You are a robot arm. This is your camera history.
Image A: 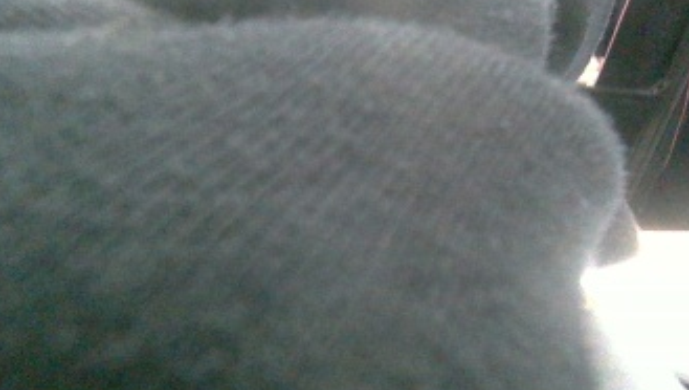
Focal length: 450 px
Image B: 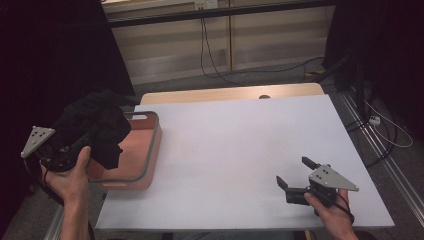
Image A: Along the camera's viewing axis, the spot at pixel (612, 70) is 1378 millimeters out.
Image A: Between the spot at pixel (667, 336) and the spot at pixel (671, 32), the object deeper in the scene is the spot at pixel (671, 32).
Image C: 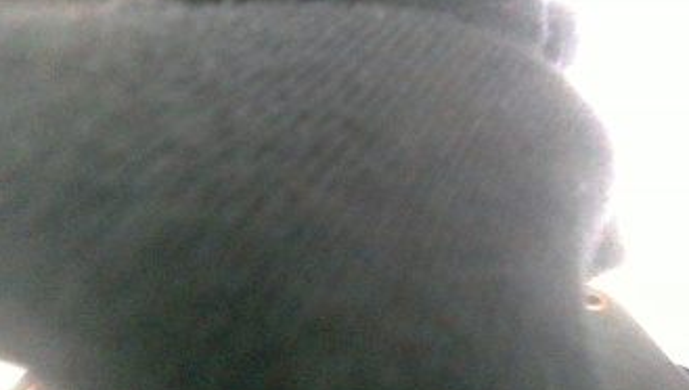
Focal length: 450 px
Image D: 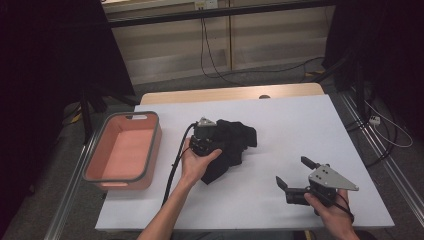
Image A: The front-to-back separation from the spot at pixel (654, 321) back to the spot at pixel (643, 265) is 106 millimeters.
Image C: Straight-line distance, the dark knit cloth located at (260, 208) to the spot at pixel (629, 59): 337 millimeters.
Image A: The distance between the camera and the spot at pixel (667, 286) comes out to 557 millimeters.
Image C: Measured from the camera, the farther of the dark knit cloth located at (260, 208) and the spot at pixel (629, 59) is the spot at pixel (629, 59).
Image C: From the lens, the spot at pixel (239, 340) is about 51 millimeters away.
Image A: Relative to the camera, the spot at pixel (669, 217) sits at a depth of 1507 millimeters.
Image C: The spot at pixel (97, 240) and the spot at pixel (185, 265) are 11 millimeters apart.
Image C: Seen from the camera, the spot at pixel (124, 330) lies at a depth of 52 millimeters.
